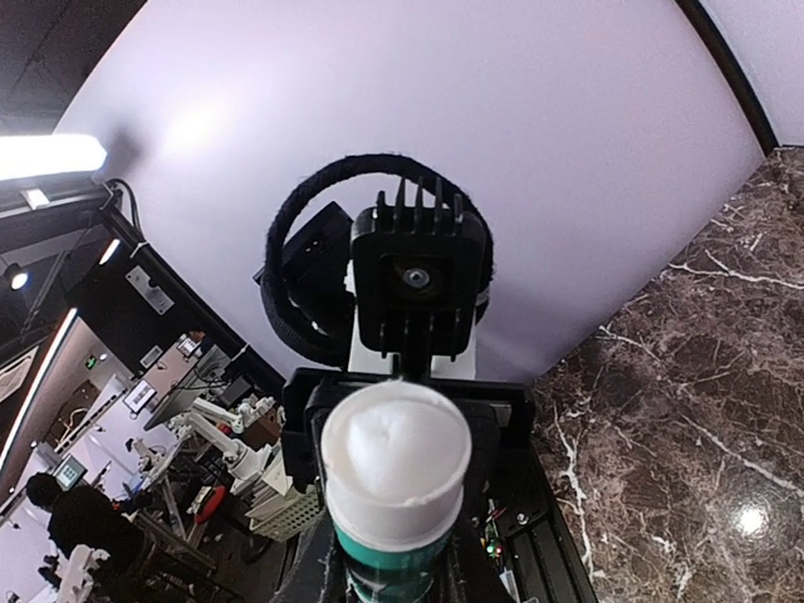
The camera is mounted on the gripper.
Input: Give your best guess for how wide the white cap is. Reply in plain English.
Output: A grasp on the white cap requires a jaw opening of about 0.8 inches.
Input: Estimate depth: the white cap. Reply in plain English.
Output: The white cap sits 2.3 inches from the camera.
